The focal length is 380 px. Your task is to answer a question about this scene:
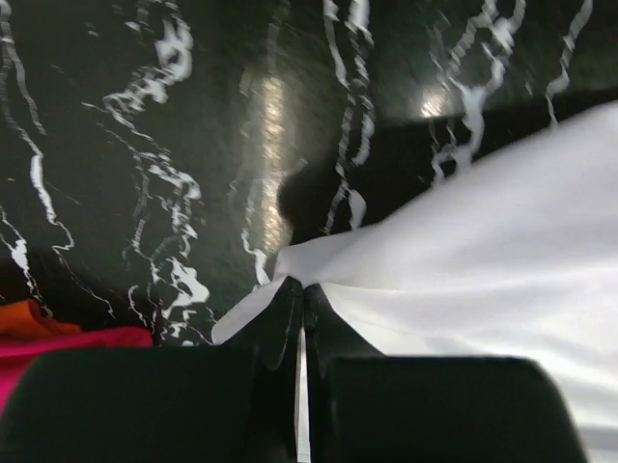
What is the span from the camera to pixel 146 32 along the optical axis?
0.183m

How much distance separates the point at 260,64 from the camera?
0.184 m

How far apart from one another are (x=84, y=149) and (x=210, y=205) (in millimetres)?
80

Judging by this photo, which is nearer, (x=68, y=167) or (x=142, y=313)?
(x=68, y=167)

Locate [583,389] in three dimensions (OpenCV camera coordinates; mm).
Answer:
(194, 110, 264)

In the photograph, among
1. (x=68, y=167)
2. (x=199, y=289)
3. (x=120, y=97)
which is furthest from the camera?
(x=199, y=289)

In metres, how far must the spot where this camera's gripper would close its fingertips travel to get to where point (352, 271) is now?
0.078

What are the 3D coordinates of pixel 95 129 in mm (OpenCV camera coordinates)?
(-122, -60, 212)

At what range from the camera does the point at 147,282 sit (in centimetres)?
26.7

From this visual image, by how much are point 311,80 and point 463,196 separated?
0.318ft

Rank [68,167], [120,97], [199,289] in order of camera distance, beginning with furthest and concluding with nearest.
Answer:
[199,289]
[68,167]
[120,97]

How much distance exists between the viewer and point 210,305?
271 mm

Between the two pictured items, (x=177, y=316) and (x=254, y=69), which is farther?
(x=177, y=316)

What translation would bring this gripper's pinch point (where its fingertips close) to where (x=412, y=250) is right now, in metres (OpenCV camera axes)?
(0.059, -0.011, 0.061)

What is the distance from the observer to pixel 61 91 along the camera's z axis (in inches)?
7.98

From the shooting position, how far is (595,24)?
0.160 m

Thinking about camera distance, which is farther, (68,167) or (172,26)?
(68,167)

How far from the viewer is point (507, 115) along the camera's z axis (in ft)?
0.599

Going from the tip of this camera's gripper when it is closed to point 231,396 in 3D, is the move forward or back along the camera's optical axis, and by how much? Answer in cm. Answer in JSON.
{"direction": "back", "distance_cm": 11.5}

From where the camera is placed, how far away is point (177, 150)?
213 millimetres

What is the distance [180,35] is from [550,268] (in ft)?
0.765

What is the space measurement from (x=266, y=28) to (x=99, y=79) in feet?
0.310

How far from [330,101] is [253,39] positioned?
4.7 centimetres

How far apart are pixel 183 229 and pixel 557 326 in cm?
24.5

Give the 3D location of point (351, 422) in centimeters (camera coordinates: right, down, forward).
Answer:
(0.3, 1.5, 3.0)

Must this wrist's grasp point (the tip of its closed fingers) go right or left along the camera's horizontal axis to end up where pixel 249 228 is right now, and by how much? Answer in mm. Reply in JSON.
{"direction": "left", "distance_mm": 36}

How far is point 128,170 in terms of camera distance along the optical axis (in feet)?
0.730
